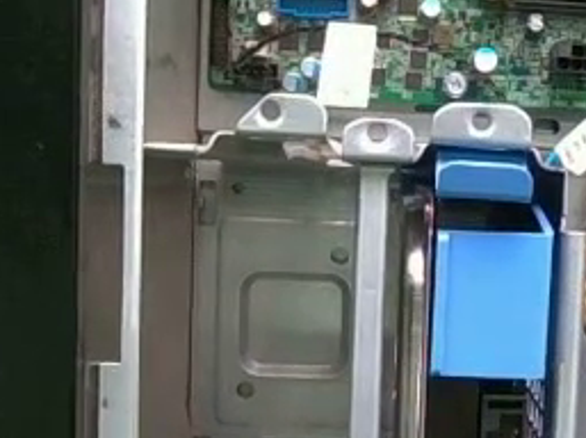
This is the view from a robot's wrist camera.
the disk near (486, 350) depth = 6.2 inches
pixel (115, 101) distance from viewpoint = 5.9 inches
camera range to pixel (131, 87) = 5.9 inches
